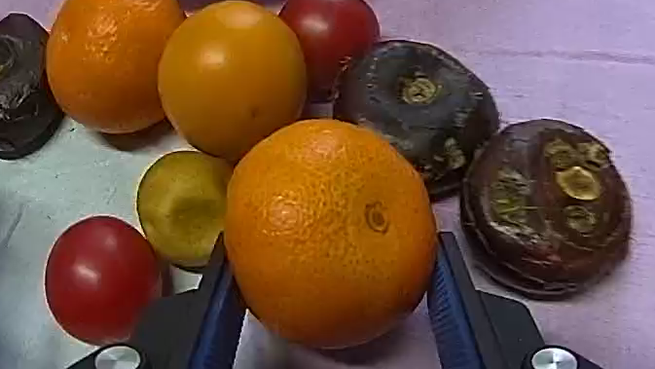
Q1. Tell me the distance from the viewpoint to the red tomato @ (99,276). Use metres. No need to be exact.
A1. 0.12 metres

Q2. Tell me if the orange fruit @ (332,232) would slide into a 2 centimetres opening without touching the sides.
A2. No

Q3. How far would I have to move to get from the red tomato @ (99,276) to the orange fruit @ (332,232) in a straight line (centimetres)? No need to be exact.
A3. 6 centimetres

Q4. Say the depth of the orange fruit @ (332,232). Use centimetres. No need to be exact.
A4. 10 centimetres

